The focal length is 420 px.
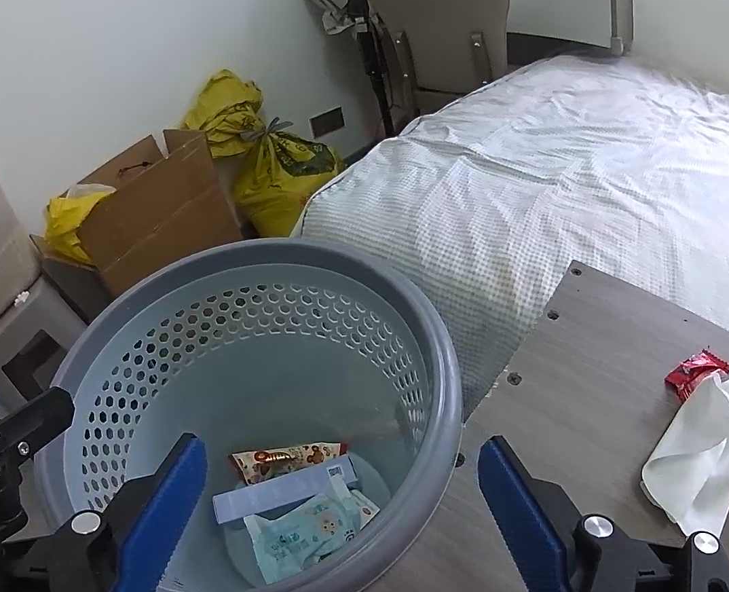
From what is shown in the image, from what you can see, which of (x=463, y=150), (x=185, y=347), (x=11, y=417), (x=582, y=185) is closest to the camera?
(x=11, y=417)

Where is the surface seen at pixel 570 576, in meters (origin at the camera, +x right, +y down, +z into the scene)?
(0.040, 0.052, 0.059)

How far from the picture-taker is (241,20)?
1.126 meters

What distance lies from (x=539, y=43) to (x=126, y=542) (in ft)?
5.088

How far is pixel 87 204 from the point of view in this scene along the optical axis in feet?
2.420

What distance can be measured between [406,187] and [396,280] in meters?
0.330

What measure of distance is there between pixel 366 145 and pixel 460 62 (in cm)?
75.3

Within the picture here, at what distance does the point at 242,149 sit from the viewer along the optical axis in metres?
1.206

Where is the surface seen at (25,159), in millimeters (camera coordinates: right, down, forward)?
(-912, -401, 813)

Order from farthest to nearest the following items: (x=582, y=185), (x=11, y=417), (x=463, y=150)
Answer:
(x=463, y=150) → (x=582, y=185) → (x=11, y=417)

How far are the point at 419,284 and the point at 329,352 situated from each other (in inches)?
6.14

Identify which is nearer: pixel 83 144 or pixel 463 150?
pixel 463 150

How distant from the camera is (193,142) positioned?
2.952 ft

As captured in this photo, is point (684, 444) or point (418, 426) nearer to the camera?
point (684, 444)

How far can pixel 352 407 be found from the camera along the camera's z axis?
37.9 cm

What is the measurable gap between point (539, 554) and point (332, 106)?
1.724 metres

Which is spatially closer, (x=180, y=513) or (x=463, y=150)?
(x=180, y=513)

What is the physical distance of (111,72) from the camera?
0.907 m

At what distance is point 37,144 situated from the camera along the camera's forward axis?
2.710 feet

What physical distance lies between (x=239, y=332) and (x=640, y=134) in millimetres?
784

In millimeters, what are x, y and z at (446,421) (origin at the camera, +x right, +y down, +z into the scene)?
(39, 58, 186)

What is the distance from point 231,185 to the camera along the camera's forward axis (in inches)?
51.92

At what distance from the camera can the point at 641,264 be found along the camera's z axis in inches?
15.46
